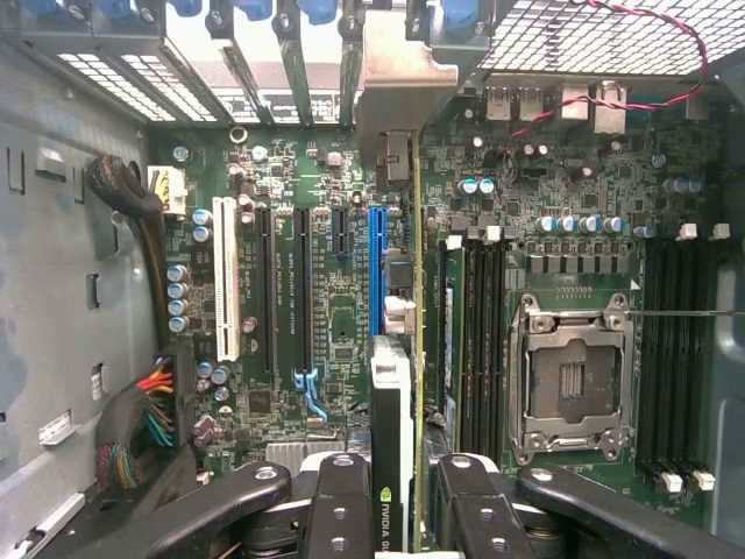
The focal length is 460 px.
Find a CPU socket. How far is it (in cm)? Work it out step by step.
Position in the image: (570, 355)
Opposite edges: (570, 311), (570, 450)
Size in pixels = 450 − 311 = 139 px
True size ≈ 8.4 cm
Distance from the camera = focal length × true size ÷ size in pixels = 460 × 8.4 ÷ 139 = 27.8 cm
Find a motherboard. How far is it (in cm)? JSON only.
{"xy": [560, 232], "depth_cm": 26.4}
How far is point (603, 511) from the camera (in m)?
0.085
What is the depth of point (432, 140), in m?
0.255
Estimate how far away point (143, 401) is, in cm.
20.2
